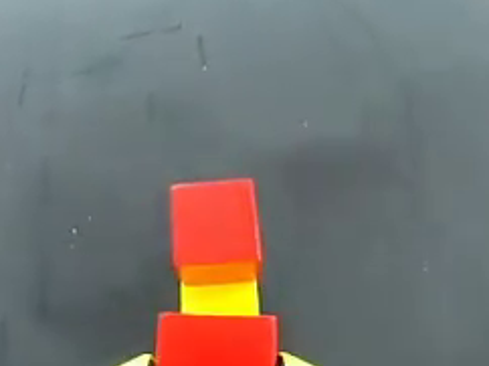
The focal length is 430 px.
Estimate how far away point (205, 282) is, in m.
0.160
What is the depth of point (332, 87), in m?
0.321
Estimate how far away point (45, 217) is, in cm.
28.8
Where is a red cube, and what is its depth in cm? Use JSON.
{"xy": [215, 215], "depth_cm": 15.1}
